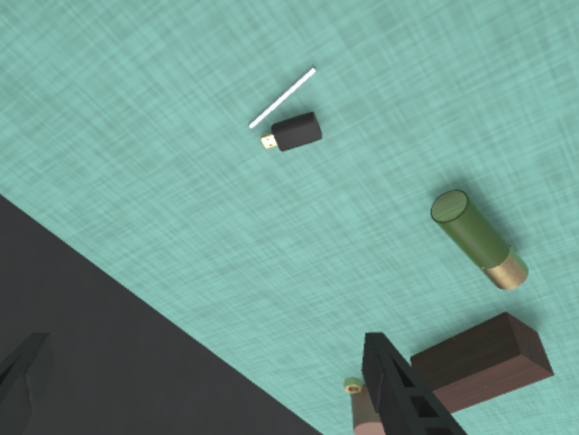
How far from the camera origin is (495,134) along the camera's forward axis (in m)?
0.255

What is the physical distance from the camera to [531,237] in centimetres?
30.4

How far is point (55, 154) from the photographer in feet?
0.864

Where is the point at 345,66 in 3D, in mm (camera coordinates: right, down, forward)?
(24, -67, 229)

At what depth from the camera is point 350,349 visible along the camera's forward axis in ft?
1.284

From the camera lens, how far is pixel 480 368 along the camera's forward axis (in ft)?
1.139

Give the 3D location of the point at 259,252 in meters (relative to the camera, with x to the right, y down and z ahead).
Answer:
(-0.019, 0.022, 0.317)

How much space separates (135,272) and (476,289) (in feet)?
0.720

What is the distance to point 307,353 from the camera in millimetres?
397

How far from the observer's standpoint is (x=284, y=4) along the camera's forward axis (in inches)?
8.23

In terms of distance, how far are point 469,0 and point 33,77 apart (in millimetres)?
194

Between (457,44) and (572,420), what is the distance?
1.244 ft

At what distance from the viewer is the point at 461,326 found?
0.367 meters

